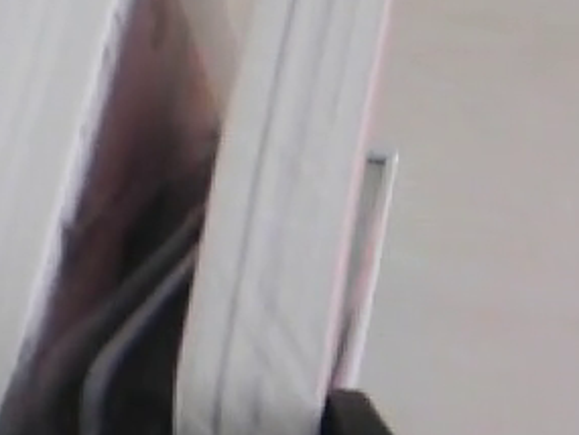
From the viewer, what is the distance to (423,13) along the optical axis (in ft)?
1.126

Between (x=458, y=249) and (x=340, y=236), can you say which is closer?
(x=340, y=236)

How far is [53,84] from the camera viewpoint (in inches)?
4.74

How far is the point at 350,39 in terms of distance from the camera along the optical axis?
0.114 meters

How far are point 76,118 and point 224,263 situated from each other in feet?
0.093

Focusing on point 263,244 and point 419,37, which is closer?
point 263,244

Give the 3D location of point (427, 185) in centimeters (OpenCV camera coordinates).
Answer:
(4.5, -1.0, 32.9)

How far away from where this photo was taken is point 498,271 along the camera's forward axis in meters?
0.321

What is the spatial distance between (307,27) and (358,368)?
0.213 meters

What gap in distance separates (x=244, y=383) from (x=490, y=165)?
0.784 feet

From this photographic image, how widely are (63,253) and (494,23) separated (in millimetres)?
251

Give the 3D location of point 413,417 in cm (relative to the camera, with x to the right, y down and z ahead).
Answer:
(3.8, 6.2, 31.2)

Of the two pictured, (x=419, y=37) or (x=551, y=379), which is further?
(x=419, y=37)

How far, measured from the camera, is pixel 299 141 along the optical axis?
0.110 metres

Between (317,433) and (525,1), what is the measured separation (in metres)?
0.268

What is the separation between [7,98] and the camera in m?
0.120

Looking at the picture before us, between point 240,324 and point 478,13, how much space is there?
0.259m

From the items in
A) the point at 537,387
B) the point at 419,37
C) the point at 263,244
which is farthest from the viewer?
the point at 419,37

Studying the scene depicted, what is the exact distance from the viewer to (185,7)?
15.8cm

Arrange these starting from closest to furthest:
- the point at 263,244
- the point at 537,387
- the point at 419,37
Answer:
the point at 263,244 < the point at 537,387 < the point at 419,37

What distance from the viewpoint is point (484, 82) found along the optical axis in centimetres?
33.6

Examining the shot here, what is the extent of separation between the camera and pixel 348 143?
110 millimetres

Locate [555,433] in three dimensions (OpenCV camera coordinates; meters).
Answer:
(0.080, 0.065, 0.308)
